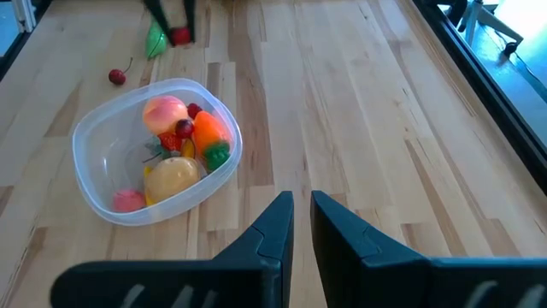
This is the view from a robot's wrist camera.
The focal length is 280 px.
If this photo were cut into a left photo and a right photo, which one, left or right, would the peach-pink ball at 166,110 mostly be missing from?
right
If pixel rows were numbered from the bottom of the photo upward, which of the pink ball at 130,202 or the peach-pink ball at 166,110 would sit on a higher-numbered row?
the peach-pink ball
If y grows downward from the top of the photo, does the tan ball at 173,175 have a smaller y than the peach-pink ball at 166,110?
no
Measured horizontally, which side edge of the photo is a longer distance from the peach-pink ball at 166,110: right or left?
right
